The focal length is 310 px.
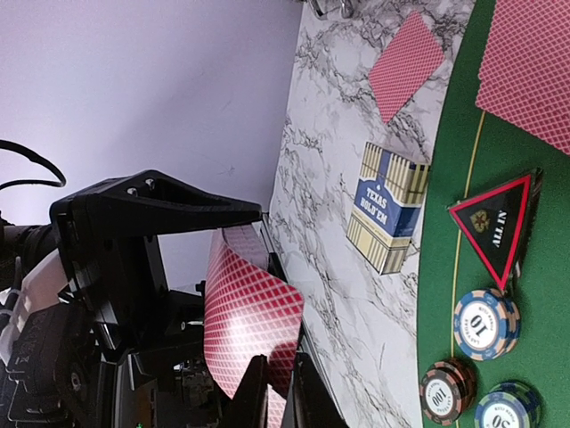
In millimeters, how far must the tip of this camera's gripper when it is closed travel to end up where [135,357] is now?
96

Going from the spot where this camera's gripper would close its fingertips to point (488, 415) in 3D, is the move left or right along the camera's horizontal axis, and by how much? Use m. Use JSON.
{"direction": "right", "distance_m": 0.116}

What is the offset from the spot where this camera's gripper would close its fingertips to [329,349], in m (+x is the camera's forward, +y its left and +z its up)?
(0.253, -0.063, -0.116)

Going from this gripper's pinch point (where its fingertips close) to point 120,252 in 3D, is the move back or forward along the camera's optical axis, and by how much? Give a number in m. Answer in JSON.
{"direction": "forward", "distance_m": 0.051}

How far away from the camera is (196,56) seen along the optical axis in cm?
48.1

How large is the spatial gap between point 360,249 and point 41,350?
0.777 ft

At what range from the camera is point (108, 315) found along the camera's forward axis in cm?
13.4

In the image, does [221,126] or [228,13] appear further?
[221,126]

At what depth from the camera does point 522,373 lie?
111 mm

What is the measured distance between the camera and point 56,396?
62mm

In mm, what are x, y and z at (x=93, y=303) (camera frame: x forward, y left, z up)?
(133, 94, -47)

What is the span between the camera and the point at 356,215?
0.264m

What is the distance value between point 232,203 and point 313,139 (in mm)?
285

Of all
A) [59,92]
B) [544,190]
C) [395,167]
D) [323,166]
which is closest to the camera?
[544,190]

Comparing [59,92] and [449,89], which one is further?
[59,92]

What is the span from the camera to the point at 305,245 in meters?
0.442

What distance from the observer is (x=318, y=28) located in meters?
0.385

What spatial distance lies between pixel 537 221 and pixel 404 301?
0.129 meters

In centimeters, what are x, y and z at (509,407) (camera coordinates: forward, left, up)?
(10.5, -12.1, -10.2)

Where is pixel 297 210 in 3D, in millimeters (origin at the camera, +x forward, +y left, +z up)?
(471, -31, 1)

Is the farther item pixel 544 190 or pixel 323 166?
pixel 323 166

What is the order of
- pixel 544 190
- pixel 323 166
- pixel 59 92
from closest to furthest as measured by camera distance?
pixel 544 190
pixel 323 166
pixel 59 92

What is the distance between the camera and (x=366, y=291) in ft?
0.914

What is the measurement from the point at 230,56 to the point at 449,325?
1.691ft

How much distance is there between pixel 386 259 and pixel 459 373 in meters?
0.101

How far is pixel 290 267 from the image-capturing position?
49.7cm

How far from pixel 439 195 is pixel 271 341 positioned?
6.14 inches
